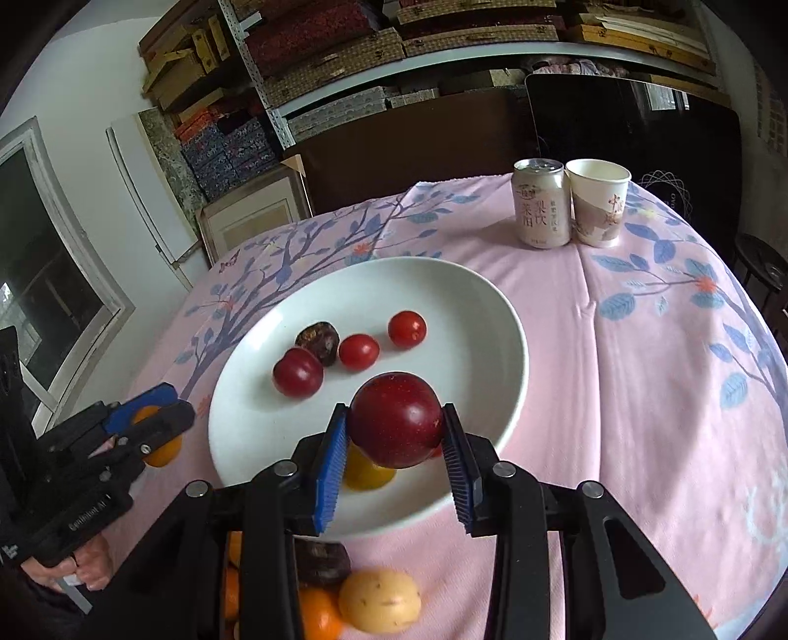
Does the dark fruit at pixel (395, 418) measure wider than 0.6 inches across?
Options: Yes | No
Answer: Yes
Depth to the dark fruit at pixel (395, 418), please.
Options: 4 inches | 2 inches
Answer: 4 inches
